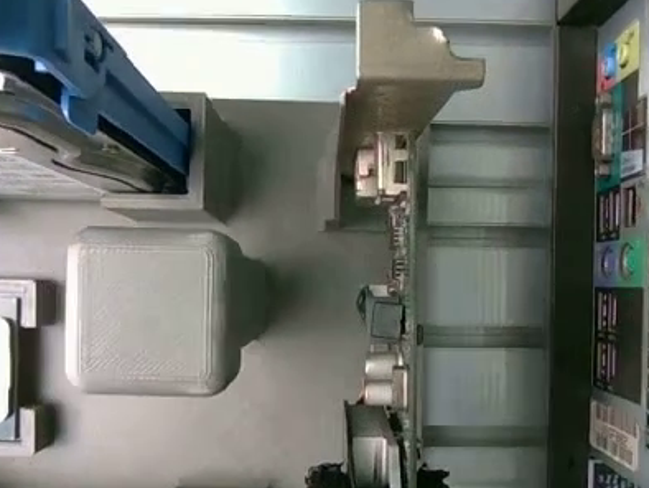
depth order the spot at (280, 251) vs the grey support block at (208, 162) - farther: spot at (280, 251)
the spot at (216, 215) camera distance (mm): 232
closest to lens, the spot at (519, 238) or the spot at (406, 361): spot at (406, 361)
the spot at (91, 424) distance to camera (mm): 247
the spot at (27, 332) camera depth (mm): 247
